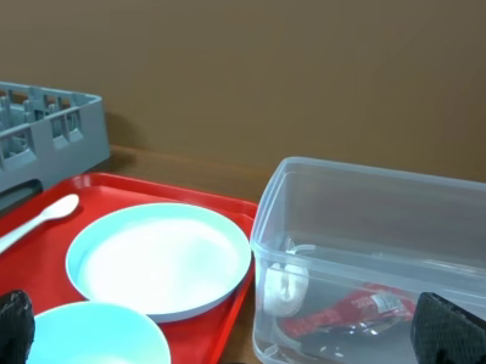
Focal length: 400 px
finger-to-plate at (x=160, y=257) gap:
0.336 metres
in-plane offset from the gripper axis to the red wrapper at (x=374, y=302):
right 0.108 metres, down 0.136 metres
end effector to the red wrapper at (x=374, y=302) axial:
0.146 metres
